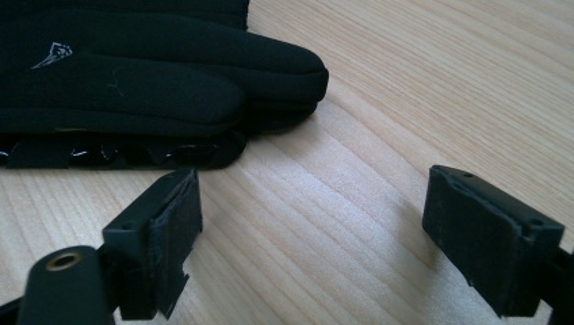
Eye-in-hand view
Who's closer to the camera, the point at (x=516, y=41) or the point at (x=191, y=52)? Looking at the point at (x=516, y=41) and the point at (x=191, y=52), what sits nearer the lens is the point at (x=191, y=52).
Who's closer to the camera, the point at (x=482, y=215) or the black glove at (x=148, y=75)? Looking at the point at (x=482, y=215) and the black glove at (x=148, y=75), what sits nearer the lens is the point at (x=482, y=215).
Who's closer to the camera, the point at (x=483, y=23) or the point at (x=195, y=133)? Looking at the point at (x=483, y=23) and the point at (x=195, y=133), what sits nearer the lens is the point at (x=195, y=133).
From this vantage point, how far off is the point at (x=444, y=29)? The camera's distance to the point at (x=444, y=29) comes out to 15.4 centimetres.
What is the distance between the camera and the point at (x=446, y=61)? The image puts the point at (x=446, y=61) at a depth of 14.2 centimetres.
The point at (x=446, y=61) and the black glove at (x=148, y=75): distance? The real-world distance between the point at (x=446, y=61) and the black glove at (x=148, y=75) is approximately 13.3 centimetres.
